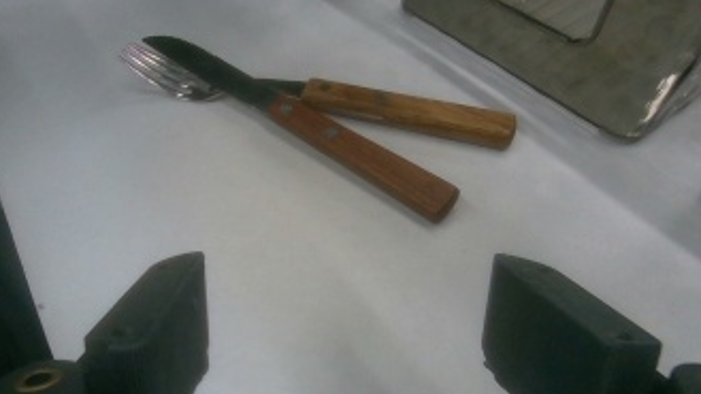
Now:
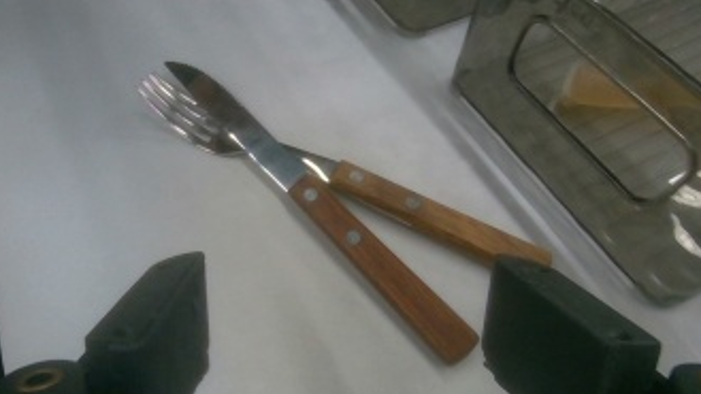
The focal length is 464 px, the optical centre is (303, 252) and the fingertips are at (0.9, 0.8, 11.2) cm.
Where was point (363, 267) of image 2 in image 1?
[342, 155]
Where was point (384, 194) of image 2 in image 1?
[352, 97]
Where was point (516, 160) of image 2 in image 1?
[471, 55]
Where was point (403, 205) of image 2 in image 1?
[371, 102]
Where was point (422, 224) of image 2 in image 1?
[392, 114]
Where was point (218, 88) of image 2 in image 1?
[192, 47]
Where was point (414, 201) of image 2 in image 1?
[380, 97]
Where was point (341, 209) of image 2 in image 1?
[316, 115]
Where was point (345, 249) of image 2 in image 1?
[323, 144]
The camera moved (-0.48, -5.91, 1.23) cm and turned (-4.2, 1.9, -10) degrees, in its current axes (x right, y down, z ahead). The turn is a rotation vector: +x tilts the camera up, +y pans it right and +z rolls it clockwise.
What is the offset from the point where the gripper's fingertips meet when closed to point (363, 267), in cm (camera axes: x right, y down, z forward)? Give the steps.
Same point in image 1: (342, 155)
Lens distortion: small
With the camera's turn undone = (342, 155) rotated by (4.2, -1.9, 10) degrees = (347, 126)
Disparity in y = 126 - 267 = -141 px
Pixels from centre = 126 - 252 = -126 px
Depth = (focal length * move down - pixels from centre * move ahead) / disparity = (464 * (-5.91) - (-126) * 1.23) / (-141) = (-2742.24 - (-154.98)) / (-141) = -2587.26 / (-141) = 18.3 cm
Right of the camera = (x - centre x) * depth / focal length = (363 - 303) * 18.3 / 464 = 2.4 cm
Down from the camera = (y - centre y) * depth / focal length = (267 - 252) * 18.3 / 464 = 0.6 cm
Offset = (right, down, depth) - fingertips = (2.4, 0.6, 18.3) - (0.9, 0.8, 11.2) = (1.5, -0.2, 7.1) cm
Between the fingers? no
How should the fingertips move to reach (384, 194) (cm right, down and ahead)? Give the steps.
Same point in image 1: (352, 97)
Lens distortion: small
With the camera's turn undone = (352, 97) rotated by (4.2, -1.9, 10) degrees = (367, 69)
Disparity in y = 69 - 194 = -125 px
Pixels from centre = 69 - 252 = -183 px
Depth = (focal length * move down - pixels from centre * move ahead) / disparity = (464 * (-5.91) - (-183) * 1.23) / (-125) = (-2742.24 - (-225.09)) / (-125) = -2517.15 / (-125) = 20.1 cm
Right of the camera = (x - centre x) * depth / focal length = (384 - 303) * 20.1 / 464 = 3.5 cm
Down from the camera = (y - centre y) * depth / focal length = (194 - 252) * 20.1 / 464 = -2.5 cm
Offset = (right, down, depth) - fingertips = (3.5, -2.5, 20.1) - (0.9, 0.8, 11.2) = (2.6, -3.3, 8.9) cm
Between the fingers? no
